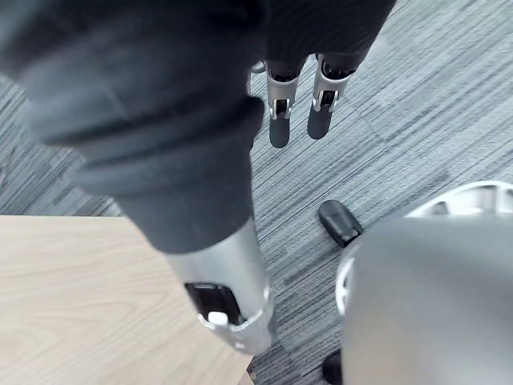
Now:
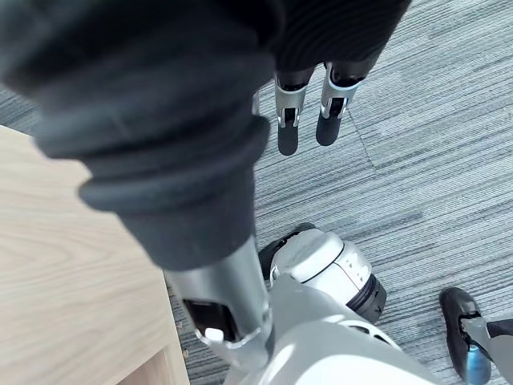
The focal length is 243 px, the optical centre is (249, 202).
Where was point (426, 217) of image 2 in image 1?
[454, 175]
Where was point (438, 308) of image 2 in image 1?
hidden
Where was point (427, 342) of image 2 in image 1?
hidden
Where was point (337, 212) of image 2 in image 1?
[360, 197]
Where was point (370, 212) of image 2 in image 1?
[394, 187]
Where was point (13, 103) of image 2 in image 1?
[28, 180]
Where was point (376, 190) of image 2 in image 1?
[393, 163]
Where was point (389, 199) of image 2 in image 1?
[410, 168]
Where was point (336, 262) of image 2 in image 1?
moved
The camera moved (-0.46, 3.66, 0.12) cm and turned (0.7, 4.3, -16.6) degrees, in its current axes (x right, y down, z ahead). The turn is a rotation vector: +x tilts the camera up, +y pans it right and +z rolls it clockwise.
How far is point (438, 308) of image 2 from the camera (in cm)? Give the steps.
Same point in image 1: hidden, so can't triangulate
Depth ≈ 50.6 cm
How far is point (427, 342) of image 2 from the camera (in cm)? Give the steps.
Same point in image 1: hidden, so can't triangulate
Depth ≈ 50.3 cm
